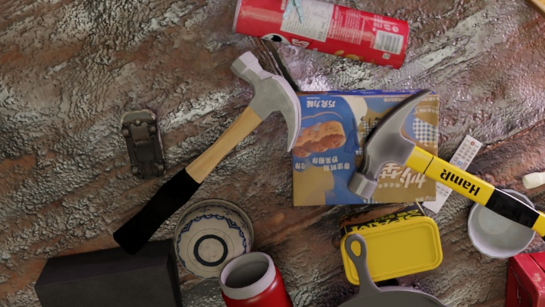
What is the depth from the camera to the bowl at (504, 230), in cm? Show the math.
Opposite edges: (467, 233), (536, 233)
Physical span across the line of sight ~ 10.3 cm
Span in the image = 536 - 467 = 69 px
Focal length ~ 700 px
Depth = focal length * physical span / span in the image = 700 * 10.3 / 69 = 104.5 cm
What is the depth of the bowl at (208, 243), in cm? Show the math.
Opposite edges: (173, 239), (253, 239)
Physical span across the line of sight ~ 11.5 cm
Span in the image = 253 - 173 = 80 px
Depth = focal length * physical span / span in the image = 700 * 11.5 / 80 = 100.6 cm
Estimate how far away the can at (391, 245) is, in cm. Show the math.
Opposite edges: (340, 254), (439, 231)
Physical span across the line of sight ~ 14.4 cm
Span in the image = sqrt((439 - 340)**2 + (254 - 231)**2) = 102 px
Depth = focal length * physical span / span in the image = 700 * 14.4 / 102 = 98.8 cm
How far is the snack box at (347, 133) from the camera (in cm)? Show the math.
Opposite edges: (292, 150), (438, 150)
Physical span across the line of sight ~ 20.7 cm
Span in the image = 438 - 292 = 146 px
Depth = focal length * physical span / span in the image = 700 * 20.7 / 146 = 99.2 cm
